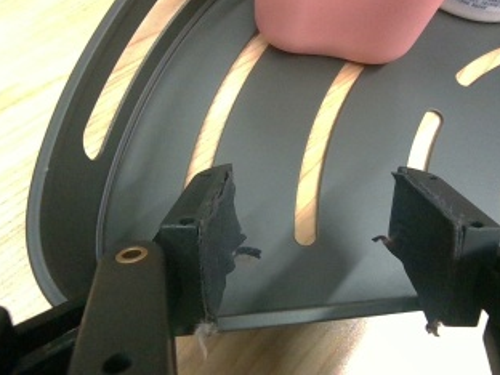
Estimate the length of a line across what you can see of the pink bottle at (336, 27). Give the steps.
Physical span ≈ 6.2 cm
Edges: (258, 27), (423, 27)
Apparent span = 423 - 258 = 165 px
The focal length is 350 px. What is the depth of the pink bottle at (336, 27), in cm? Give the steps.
Distance = focal length * physical span / apparent span = 350 * 6.2 / 165 = 13.2 cm
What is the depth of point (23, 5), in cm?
14.4
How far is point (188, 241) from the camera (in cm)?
7.0
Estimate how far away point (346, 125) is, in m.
0.14
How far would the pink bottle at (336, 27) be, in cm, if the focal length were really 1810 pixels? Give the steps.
Distance = focal length * physical span / apparent span = 1810 * 6.2 / 165 = 68.0 cm
